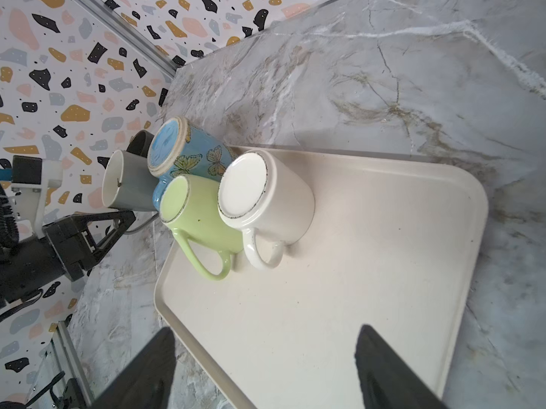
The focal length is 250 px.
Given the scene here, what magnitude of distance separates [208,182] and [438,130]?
24.2 cm

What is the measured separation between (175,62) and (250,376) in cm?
78.0

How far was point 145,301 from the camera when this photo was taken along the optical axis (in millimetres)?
445

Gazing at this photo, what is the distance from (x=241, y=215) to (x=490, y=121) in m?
0.229

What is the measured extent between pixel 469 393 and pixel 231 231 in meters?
0.240

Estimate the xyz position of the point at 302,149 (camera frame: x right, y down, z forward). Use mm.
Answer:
(38, -68, 337)

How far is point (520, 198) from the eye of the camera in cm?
19.3

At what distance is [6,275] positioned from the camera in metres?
0.265

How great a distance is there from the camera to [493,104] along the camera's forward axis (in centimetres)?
22.1

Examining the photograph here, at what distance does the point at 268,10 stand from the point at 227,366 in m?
0.565

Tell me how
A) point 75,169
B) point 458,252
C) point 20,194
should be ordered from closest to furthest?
point 458,252, point 20,194, point 75,169

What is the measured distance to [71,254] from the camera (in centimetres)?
30.1

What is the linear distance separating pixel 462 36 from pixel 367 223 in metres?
0.201

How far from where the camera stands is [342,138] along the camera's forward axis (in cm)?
30.5

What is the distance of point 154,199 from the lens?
33.8cm

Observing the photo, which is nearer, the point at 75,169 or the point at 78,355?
the point at 78,355

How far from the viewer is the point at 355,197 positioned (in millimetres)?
268

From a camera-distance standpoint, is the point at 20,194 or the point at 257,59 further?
the point at 257,59

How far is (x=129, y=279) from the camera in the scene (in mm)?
506

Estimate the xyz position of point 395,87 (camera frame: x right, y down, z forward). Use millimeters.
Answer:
(137, -123, 283)

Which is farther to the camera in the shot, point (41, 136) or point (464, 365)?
point (41, 136)

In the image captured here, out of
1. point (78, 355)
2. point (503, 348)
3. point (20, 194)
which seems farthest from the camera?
point (78, 355)

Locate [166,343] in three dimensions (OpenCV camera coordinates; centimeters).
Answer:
(-3.6, 4.4, 8.6)
